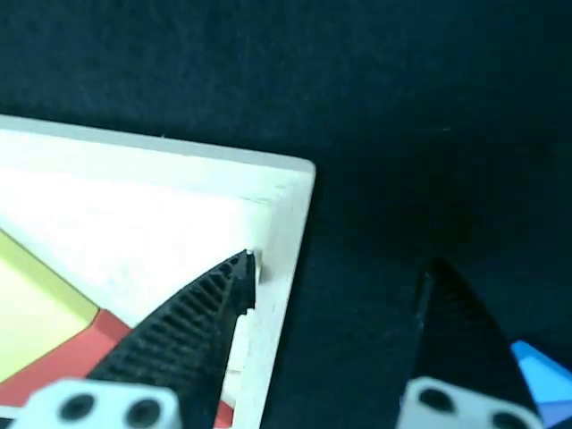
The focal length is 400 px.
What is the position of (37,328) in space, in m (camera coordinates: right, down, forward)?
(-0.079, 0.039, 0.133)

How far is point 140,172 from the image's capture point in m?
0.11

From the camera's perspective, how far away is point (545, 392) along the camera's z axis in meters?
0.14

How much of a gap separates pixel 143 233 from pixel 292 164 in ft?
0.16

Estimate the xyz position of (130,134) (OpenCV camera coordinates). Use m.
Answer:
(-0.041, -0.020, 0.110)

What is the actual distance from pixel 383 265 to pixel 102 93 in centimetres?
9.6

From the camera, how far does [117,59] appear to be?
0.331 ft

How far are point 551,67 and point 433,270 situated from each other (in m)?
0.06

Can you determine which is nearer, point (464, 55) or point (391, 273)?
point (464, 55)

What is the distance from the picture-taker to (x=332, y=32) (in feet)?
0.32

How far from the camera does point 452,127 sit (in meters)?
0.11

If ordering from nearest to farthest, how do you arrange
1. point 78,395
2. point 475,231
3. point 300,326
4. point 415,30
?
point 78,395
point 415,30
point 475,231
point 300,326

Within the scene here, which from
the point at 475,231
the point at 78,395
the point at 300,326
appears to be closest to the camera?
the point at 78,395

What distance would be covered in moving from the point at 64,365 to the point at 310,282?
88 mm

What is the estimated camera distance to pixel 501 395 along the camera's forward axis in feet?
0.25

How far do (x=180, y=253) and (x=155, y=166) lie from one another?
0.03 m

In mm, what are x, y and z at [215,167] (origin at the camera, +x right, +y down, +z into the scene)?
(-18, -11, 110)

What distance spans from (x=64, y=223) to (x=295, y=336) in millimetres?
85

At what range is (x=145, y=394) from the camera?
0.250 ft

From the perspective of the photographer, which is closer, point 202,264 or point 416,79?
point 416,79

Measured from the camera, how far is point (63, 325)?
13.1 cm

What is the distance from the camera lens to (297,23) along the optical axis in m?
0.10

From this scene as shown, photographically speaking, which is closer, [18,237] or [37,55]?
[37,55]
